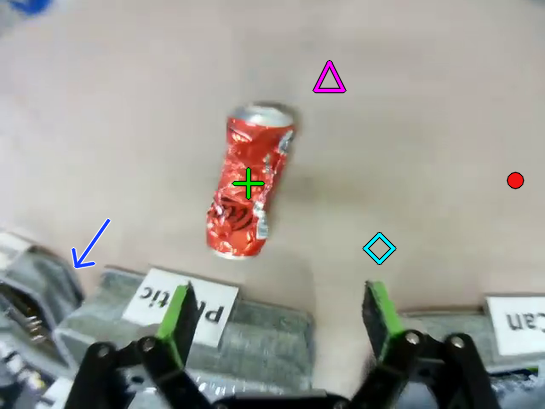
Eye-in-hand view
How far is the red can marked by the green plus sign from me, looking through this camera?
Judging by eye, the red can marked by the green plus sign is 24.7 cm from the camera.
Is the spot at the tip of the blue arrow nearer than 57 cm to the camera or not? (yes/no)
Yes.
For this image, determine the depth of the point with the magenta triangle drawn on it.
Seen from the camera, the point with the magenta triangle drawn on it lies at a depth of 23.9 cm.
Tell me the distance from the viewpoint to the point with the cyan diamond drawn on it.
From where the picture was taken, the point with the cyan diamond drawn on it is about 28.2 cm away.
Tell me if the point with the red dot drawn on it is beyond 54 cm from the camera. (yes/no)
No.
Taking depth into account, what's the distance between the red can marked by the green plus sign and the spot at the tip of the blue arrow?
The real-world distance between the red can marked by the green plus sign and the spot at the tip of the blue arrow is approximately 32.1 cm.
